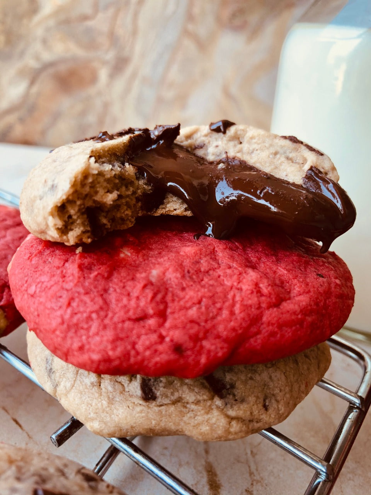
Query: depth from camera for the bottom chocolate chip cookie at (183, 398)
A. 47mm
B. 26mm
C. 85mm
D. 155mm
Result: D.
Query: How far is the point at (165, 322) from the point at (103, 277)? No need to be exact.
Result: 17mm.
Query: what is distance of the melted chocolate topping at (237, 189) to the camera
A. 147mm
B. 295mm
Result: A.
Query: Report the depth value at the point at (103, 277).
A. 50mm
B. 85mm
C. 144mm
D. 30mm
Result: C.
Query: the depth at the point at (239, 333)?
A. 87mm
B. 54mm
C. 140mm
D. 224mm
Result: C.
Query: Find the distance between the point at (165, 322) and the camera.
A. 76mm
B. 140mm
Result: B.
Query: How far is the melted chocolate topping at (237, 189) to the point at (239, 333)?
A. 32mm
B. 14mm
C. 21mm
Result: A.
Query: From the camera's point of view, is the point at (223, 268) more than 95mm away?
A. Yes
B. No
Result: A.
